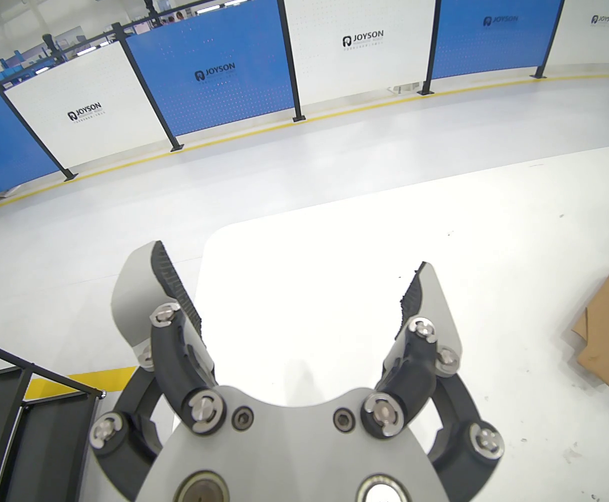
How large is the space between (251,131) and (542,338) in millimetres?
2919

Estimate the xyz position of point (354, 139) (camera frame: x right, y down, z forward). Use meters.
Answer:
(0.453, -0.997, 2.157)

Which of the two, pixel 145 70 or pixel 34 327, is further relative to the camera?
pixel 145 70

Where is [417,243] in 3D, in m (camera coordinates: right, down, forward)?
(0.164, -0.011, 0.353)

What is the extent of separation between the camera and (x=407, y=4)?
2173 millimetres

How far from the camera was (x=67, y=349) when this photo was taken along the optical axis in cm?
109.2

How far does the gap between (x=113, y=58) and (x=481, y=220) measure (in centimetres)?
316.5

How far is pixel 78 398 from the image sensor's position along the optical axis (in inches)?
35.97

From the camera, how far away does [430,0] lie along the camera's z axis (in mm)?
2166

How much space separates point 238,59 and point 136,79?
1020 mm

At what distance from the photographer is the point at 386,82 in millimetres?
2668

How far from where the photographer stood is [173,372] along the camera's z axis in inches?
2.49

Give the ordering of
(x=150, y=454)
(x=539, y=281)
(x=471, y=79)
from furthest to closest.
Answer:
(x=471, y=79)
(x=539, y=281)
(x=150, y=454)

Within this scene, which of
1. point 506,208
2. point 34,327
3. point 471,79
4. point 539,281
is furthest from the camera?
point 471,79

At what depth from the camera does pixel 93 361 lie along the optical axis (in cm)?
103.8

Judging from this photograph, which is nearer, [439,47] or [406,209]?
[406,209]

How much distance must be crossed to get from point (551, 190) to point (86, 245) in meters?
2.402

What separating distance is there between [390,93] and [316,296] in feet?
10.887

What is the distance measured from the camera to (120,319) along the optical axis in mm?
79

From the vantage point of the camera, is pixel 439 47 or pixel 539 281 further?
pixel 439 47

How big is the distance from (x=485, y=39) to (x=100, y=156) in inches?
175.19

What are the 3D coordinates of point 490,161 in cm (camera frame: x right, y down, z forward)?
(130.6, -62.5, 167.5)

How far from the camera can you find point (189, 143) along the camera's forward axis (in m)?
2.680
